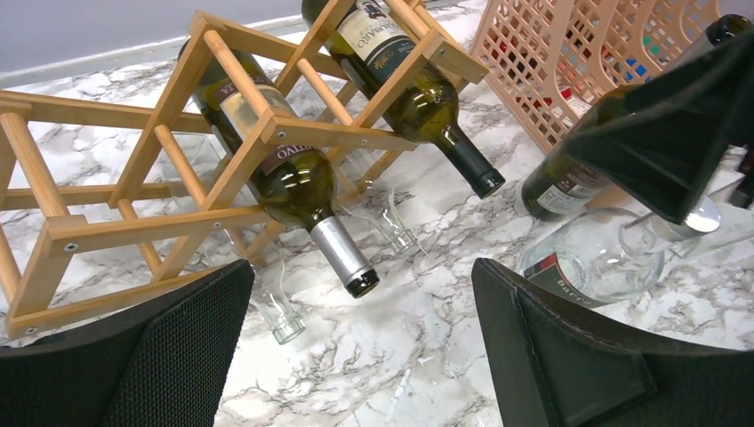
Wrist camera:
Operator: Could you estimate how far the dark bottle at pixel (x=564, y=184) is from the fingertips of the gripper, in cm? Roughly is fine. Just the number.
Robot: 37
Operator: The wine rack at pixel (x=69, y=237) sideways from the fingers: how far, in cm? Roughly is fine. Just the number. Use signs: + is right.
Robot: -18
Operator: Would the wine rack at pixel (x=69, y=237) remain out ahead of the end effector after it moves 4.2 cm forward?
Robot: Yes.
